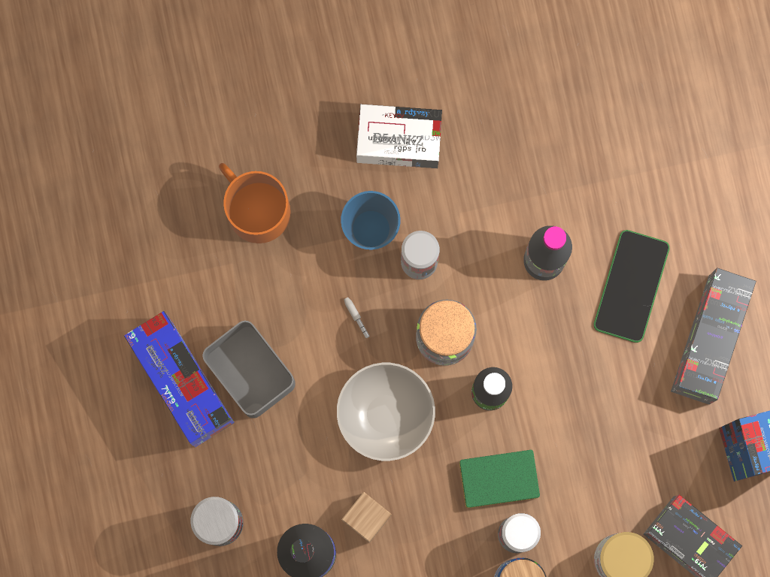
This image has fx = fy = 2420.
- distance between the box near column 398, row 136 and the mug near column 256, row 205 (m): 0.23
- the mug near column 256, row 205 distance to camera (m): 3.50
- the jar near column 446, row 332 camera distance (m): 3.35
